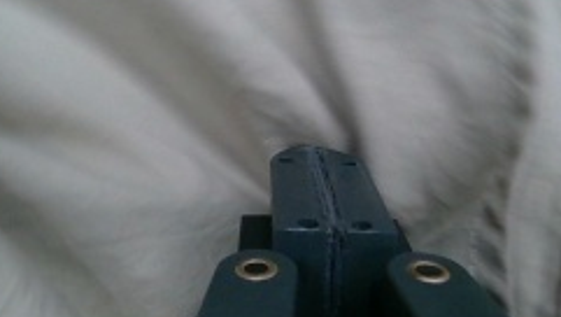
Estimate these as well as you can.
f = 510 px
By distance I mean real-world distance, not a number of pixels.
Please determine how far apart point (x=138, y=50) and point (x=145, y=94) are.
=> About 0.010 m.
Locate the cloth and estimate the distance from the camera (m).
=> (x=68, y=129), 0.095 m
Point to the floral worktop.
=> I don't see the floral worktop anywhere in the frame.
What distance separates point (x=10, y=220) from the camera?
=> The depth is 0.090 m.
